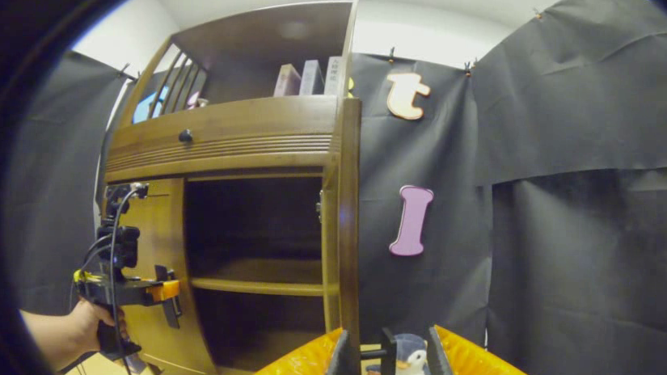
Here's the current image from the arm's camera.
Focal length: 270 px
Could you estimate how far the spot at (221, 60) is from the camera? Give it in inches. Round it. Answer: I'd estimate 30 inches.
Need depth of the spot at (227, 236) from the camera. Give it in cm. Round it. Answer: Roughly 74 centimetres from the viewpoint.
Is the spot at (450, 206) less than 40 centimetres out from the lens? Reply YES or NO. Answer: NO
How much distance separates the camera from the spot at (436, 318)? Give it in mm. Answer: About 896 millimetres.
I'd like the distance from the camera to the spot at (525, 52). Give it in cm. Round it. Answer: Estimated at 61 centimetres.
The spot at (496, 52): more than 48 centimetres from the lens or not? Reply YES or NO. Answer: YES
